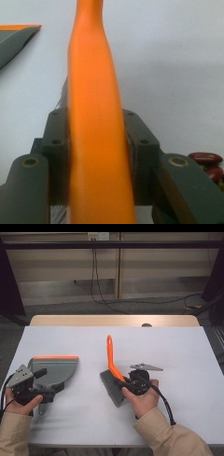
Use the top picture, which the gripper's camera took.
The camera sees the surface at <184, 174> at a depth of 6.7 cm.
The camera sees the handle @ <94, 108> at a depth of 8.4 cm.
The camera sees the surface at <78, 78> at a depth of 9.0 cm.
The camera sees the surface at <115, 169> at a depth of 7.6 cm.
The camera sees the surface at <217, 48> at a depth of 16.9 cm.
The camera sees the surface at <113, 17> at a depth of 22.4 cm.
